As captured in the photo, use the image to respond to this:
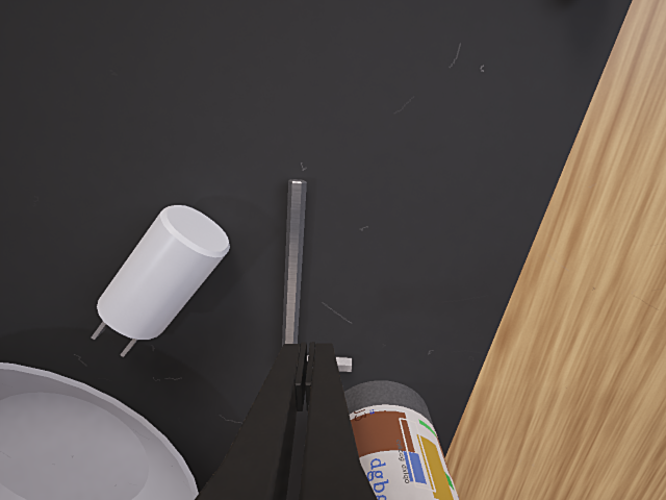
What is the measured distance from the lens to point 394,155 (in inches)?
4.92

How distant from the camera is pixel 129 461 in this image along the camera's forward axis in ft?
0.57

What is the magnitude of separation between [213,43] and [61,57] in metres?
0.05

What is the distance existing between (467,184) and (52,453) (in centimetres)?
23.7

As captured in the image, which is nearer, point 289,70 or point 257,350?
point 289,70

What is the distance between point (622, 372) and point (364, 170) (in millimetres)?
160

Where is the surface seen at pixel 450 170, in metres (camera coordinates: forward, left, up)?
(0.127, -0.044, 0.030)

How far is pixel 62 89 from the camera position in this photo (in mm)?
116

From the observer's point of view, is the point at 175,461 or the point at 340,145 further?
the point at 175,461

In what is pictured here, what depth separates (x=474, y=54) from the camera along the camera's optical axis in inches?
4.47

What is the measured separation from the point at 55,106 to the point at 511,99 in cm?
16.0

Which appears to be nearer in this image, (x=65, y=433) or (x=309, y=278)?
(x=309, y=278)

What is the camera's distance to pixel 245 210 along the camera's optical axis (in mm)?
132

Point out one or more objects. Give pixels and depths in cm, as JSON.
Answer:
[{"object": "plug", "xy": [161, 274], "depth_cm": 11.2}, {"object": "plate", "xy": [80, 444], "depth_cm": 16.9}, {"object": "hex key", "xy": [296, 267], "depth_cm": 13.4}]

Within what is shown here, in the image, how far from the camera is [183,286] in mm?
117

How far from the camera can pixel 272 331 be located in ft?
0.50

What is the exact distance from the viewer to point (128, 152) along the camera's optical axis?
0.406ft

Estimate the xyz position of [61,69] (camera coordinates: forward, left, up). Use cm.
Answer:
(11.4, 9.2, 6.1)
